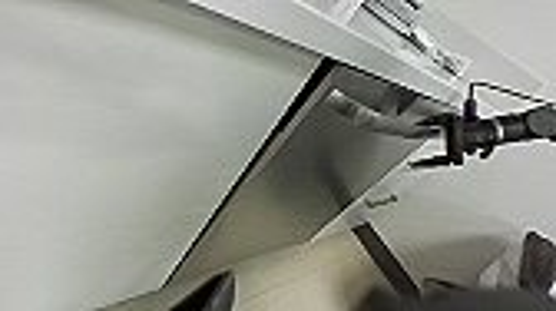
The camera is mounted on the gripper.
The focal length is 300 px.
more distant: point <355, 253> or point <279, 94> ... Point <355, 253>.
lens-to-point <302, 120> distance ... 48.8 cm.
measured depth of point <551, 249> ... 90.2 cm.
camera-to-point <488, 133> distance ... 62.2 cm.
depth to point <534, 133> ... 60.0 cm.
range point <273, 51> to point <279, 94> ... 7.7 cm.
